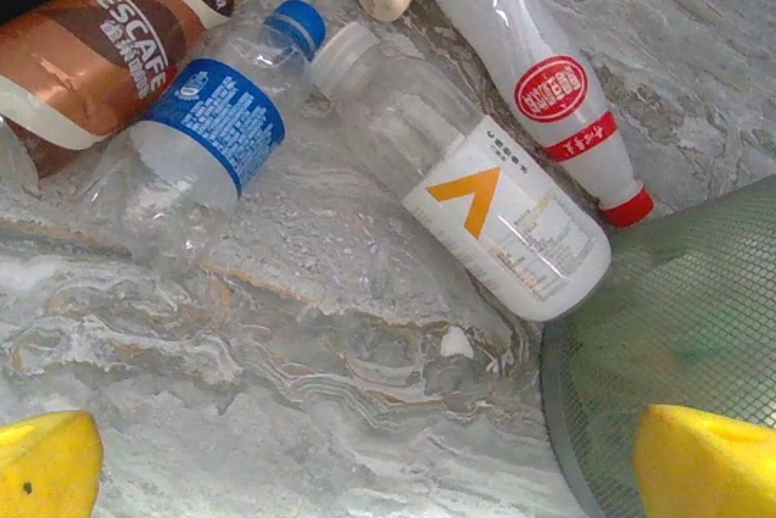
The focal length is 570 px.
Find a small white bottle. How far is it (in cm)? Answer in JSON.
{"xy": [459, 173], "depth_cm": 27.8}
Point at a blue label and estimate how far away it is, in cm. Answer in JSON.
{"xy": [213, 104], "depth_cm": 24.2}
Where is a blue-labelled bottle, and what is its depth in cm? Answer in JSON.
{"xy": [168, 177], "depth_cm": 22.6}
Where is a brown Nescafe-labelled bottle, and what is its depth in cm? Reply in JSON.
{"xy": [69, 72], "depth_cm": 21.9}
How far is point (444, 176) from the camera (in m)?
0.280
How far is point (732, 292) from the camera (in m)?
0.241
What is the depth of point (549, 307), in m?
0.288
